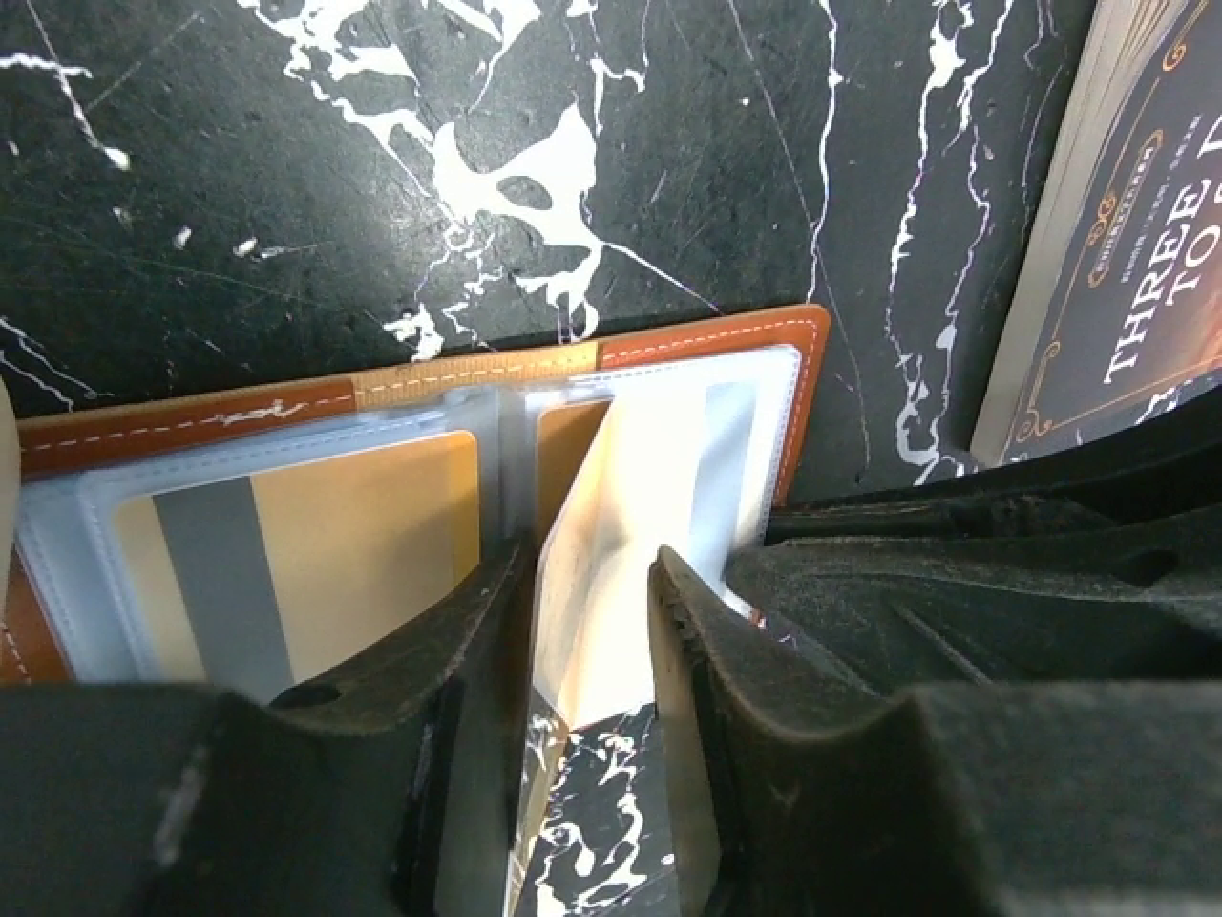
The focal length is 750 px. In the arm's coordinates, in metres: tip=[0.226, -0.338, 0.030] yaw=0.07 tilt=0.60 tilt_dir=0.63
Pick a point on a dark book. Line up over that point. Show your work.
Dark book: at (1114, 325)
Spot straight below the gripper: (582, 552)
Gap right in the image ≈ 0.175 m
Gap up in the image ≈ 0.016 m
Image right, in the arm's axes = (cos(yaw), sin(yaw)) = (cos(0.07), sin(0.07)) = (0.998, 0.070)
Image up, in the arm's axes = (-sin(yaw), cos(yaw)) = (-0.070, 0.998)
Move = gap right × image right + gap up × image up = 0.175 × (0.998, 0.070) + 0.016 × (-0.070, 0.998) = (0.174, 0.028) m
Goal = tip + move = (0.226, -0.338) + (0.174, 0.028) = (0.400, -0.310) m
Distance to move = √(0.174² + 0.028²) = 0.176 m
Lined up to begin with (within 0.02 m)? 0.176 ≥ 0.02, so no
